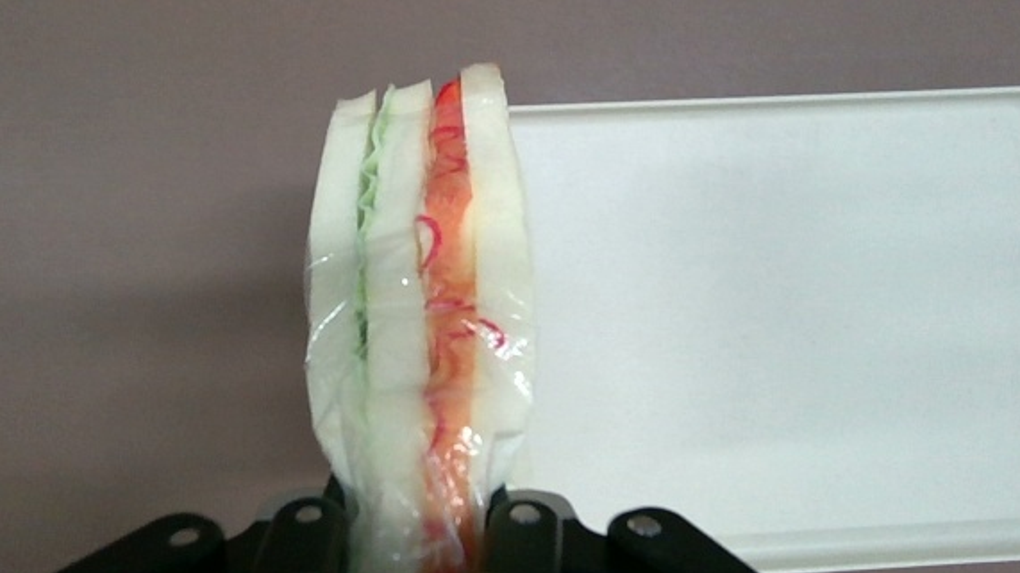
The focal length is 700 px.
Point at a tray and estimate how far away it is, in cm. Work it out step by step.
Pixel: (790, 288)
Opposite edges: (777, 99), (792, 571)
Size in pixels = sqrt((792 - 777)^2 + (571 - 99)^2) = 472 px
Physical size: about 27.1 cm
Depth = focal length * physical size / size in pixels = 700 * 27.1 / 472 = 40.2 cm
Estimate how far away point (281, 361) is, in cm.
38.2
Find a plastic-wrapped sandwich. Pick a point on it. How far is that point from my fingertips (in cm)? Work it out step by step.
Where the fingertips would meet: at (425, 457), depth: about 16.3 cm
Plastic-wrapped sandwich: at (418, 368), depth: about 12.3 cm
Forward = object depth - fingertip depth = 12.3 - 16.3 = -4.0 cm
Right of the fingertips: about 0.2 cm
Down from the fingertips: about -2.9 cm
Straight-line distance = sqrt(forward^2 + right^2 + down^2) = sqrt((-4.0)^2 + 0.2^2 + (-2.9)^2) = 4.9 cm
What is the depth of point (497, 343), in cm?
12.6
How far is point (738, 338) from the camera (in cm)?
38.8
